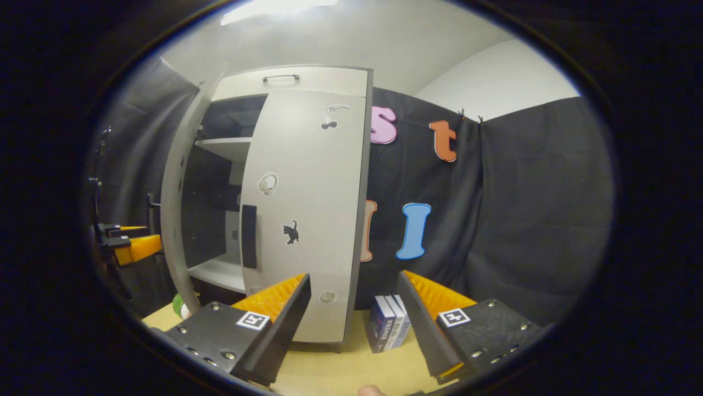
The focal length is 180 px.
how far away is pixel (268, 304) from the camera in this shot
Tell me briefly.
Pixel (268, 304) sits about 8.7 cm away.
how far away is pixel (470, 111) from the camera in this shot
Tell me briefly.
Pixel (470, 111) sits about 90.7 cm away.
how far away is pixel (414, 75) from the camera in this shot
Tell me briefly.
Pixel (414, 75) sits about 130.7 cm away.
how far away is pixel (228, 103) from the camera in this shot
Tell me briefly.
Pixel (228, 103) sits about 36.5 cm away.
